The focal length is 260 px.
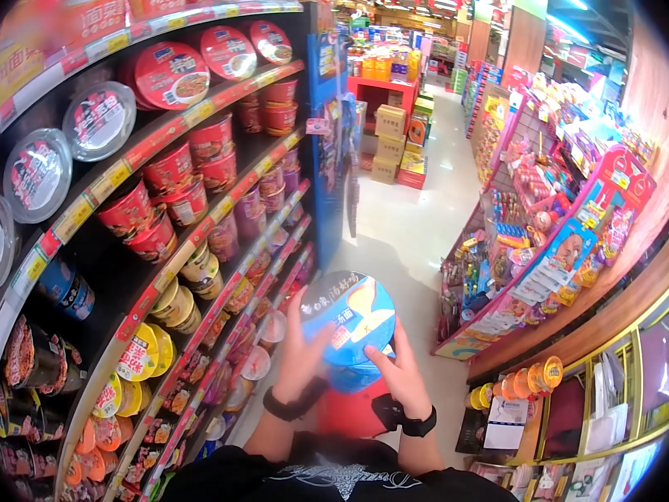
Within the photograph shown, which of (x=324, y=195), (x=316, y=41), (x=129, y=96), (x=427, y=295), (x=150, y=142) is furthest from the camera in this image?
(x=427, y=295)

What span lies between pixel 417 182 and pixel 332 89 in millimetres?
1738

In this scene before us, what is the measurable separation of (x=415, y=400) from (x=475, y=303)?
3.179 ft

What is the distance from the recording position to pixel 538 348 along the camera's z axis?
825mm

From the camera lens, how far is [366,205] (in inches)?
86.07

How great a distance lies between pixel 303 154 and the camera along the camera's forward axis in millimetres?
1005

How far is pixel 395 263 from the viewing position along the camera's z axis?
184.4cm

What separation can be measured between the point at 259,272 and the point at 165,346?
22.06 inches

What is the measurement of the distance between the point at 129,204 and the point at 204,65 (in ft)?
1.189

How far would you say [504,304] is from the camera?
0.804 metres

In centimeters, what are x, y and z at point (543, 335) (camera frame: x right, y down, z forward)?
(92.9, 37.5, 80.6)

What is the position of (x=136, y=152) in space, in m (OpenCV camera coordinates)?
(-0.351, -0.173, 0.329)

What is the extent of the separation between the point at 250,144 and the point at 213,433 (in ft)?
4.237

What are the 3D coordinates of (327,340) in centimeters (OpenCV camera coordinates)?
(-0.8, 12.0, 32.9)

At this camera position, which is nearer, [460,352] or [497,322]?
[497,322]

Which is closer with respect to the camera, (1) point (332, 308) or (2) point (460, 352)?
(1) point (332, 308)

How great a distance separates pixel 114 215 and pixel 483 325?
1.273 metres

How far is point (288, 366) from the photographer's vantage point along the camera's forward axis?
0.302 metres

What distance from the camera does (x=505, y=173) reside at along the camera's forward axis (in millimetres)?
1104

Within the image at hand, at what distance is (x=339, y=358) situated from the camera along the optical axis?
334mm

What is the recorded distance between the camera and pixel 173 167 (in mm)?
442

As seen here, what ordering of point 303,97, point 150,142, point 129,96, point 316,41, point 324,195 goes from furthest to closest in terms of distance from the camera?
point 324,195 → point 303,97 → point 316,41 → point 150,142 → point 129,96

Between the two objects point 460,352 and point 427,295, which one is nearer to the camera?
point 460,352
